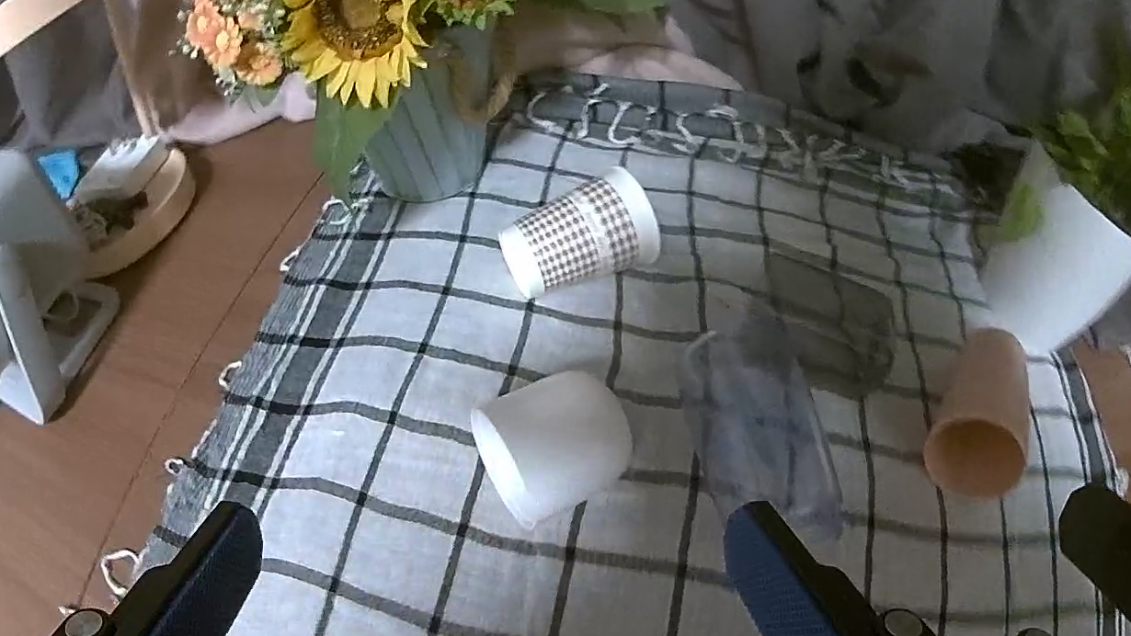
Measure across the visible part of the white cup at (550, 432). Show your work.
Physical span ≈ 6.2 cm
Edges: (527, 385), (583, 499)
Apparent span = sqrt((583 - 527)^2 + (499 - 385)^2) = 127 px
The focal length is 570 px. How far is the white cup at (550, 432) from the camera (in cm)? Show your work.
Depth = focal length * physical span / apparent span = 570 * 6.2 / 127 = 27.8 cm
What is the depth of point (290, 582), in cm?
28.2
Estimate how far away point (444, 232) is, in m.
0.44
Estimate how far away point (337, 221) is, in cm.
46.0
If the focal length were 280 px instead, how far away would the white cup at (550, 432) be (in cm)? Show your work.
Depth = focal length * physical span / apparent span = 280 * 6.2 / 127 = 13.7 cm
